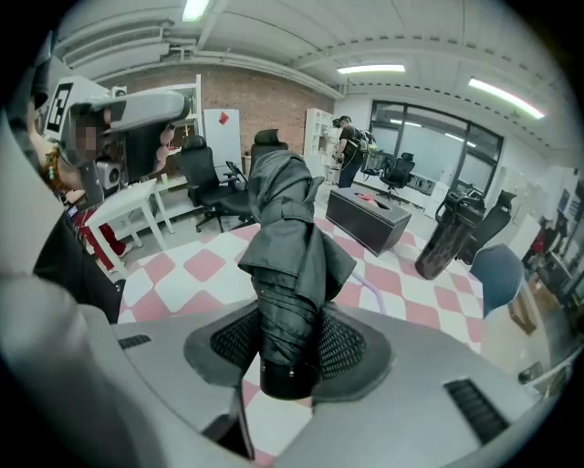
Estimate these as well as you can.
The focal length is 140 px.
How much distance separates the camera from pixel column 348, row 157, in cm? It's about 199.8 cm away.
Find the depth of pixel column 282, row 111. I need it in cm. About 259.0 cm from the camera.
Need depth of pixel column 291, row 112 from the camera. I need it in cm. 272.6 cm, roughly.
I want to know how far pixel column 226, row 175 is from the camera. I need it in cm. Approximately 169.5 cm.
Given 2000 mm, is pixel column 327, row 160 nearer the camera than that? No
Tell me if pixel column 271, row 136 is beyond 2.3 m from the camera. No
